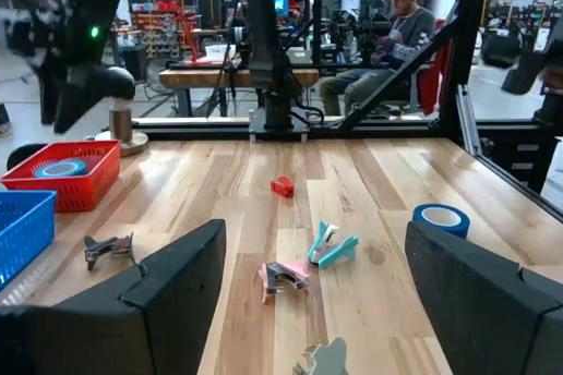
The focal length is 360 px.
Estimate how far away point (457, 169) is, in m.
0.599
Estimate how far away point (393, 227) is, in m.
0.440
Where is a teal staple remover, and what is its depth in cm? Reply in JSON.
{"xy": [323, 254], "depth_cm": 38.3}
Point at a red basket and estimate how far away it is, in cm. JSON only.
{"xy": [81, 190], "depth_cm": 46.2}
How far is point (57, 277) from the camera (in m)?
0.360
